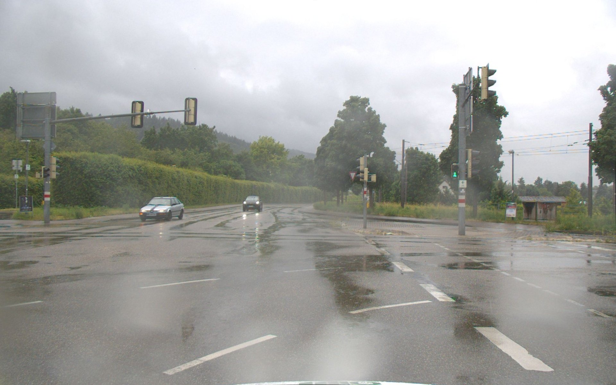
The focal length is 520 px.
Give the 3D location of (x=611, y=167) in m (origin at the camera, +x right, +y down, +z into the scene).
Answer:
(16.91, -1.18, 29.31)

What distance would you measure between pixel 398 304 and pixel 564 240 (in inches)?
584

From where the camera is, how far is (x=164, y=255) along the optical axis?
1277 centimetres

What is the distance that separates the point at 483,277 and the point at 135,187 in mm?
36619

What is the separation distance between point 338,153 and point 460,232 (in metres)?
22.4

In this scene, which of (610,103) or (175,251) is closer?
(175,251)

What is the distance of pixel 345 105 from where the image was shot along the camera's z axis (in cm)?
4477

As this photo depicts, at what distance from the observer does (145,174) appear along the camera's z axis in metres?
43.6

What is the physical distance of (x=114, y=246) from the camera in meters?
14.9

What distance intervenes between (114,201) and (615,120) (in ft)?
113

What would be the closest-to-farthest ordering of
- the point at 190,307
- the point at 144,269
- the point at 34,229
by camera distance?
1. the point at 190,307
2. the point at 144,269
3. the point at 34,229

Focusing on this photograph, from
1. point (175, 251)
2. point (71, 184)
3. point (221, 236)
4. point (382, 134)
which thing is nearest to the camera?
point (175, 251)

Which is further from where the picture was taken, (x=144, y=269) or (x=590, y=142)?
(x=590, y=142)

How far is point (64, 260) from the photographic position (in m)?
11.7

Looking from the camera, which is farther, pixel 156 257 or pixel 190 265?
pixel 156 257

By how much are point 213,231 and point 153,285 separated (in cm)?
1264

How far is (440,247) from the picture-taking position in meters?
15.8

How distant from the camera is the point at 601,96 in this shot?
31.3m

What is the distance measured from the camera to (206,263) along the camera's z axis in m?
11.3

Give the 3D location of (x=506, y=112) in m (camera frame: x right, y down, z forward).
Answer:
(12.87, -4.86, 34.48)

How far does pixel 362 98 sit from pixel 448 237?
26123mm

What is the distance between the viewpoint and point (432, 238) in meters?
19.0

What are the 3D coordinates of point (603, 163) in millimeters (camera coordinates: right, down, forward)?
(16594, -1390, 29604)
